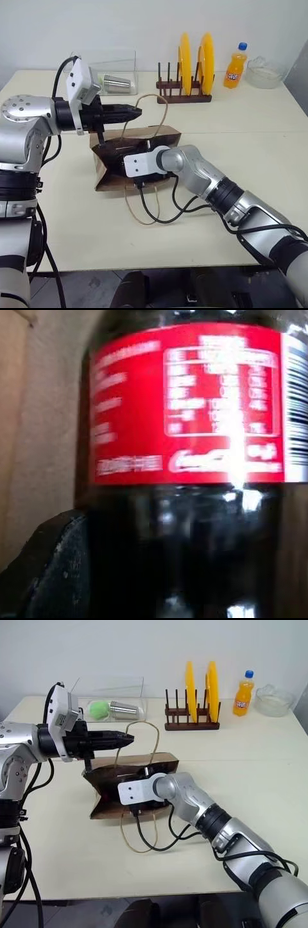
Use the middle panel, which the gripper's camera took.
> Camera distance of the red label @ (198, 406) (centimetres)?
7.2
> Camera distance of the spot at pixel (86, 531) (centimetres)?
8.3
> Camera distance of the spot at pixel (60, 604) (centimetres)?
7.0
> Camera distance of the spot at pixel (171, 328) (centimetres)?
7.3
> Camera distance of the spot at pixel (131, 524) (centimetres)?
7.4
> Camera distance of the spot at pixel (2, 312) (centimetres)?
9.7
